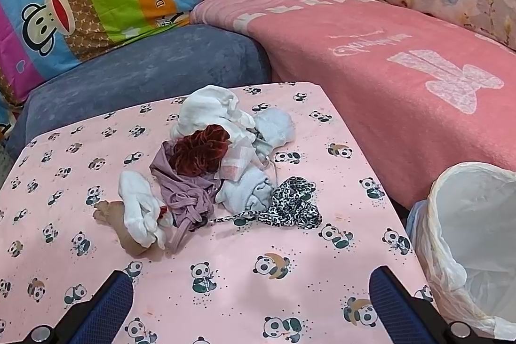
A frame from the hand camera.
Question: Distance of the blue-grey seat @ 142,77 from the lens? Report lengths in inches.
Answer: 26.4 inches.

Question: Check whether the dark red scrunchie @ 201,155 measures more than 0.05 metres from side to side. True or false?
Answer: True.

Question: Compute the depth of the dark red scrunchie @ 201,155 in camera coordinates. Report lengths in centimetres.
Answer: The depth is 33.3 centimetres.

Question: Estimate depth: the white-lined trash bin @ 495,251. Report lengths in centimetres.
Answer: It's roughly 36.0 centimetres from the lens.

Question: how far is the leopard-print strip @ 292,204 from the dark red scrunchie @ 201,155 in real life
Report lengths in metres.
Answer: About 0.120 metres.

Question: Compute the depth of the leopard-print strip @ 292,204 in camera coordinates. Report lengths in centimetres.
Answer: Looks like 31.5 centimetres.

